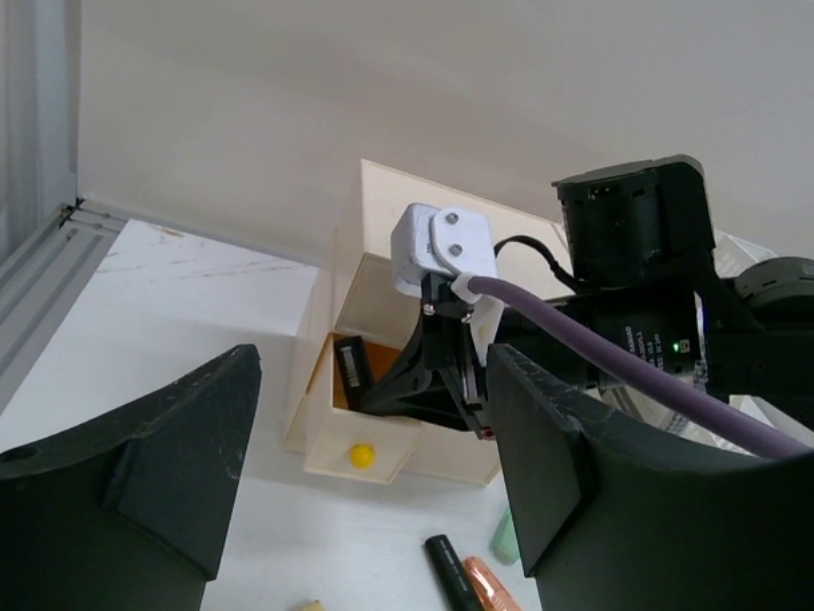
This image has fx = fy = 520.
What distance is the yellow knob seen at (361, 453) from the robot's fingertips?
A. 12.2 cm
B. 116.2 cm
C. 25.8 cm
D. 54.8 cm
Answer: C
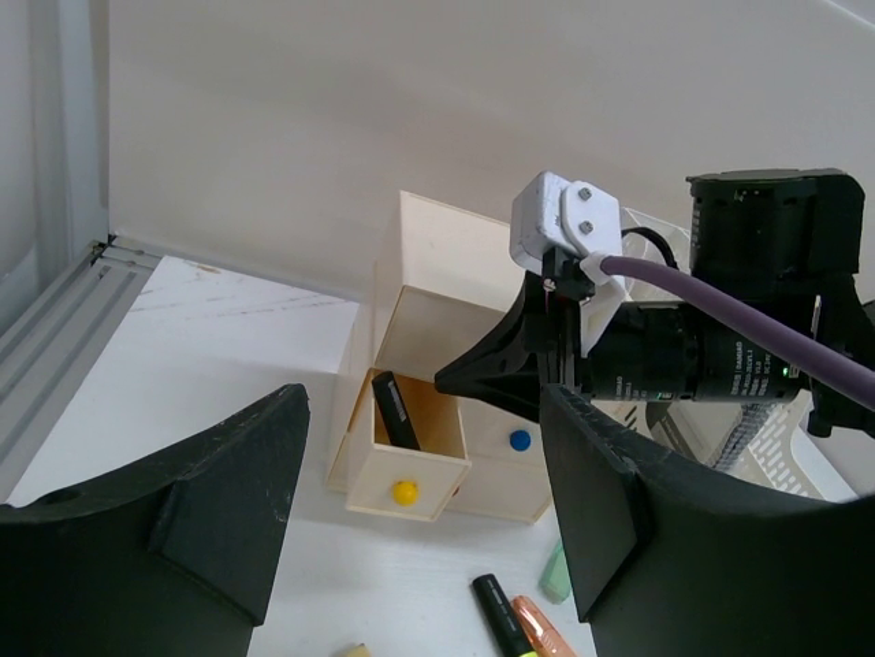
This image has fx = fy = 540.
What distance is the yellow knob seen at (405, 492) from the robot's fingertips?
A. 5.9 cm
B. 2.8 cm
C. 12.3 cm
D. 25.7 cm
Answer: D
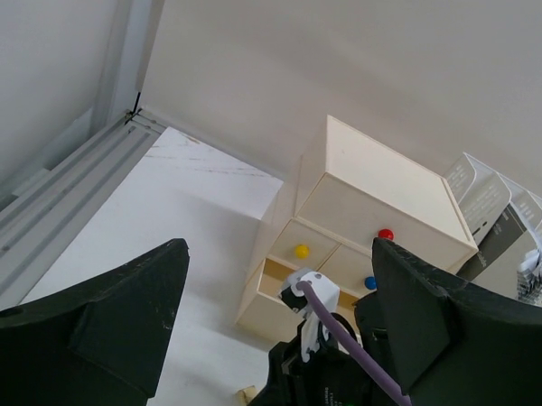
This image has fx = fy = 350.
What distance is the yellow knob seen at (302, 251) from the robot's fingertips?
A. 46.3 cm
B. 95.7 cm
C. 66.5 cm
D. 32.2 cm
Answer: D
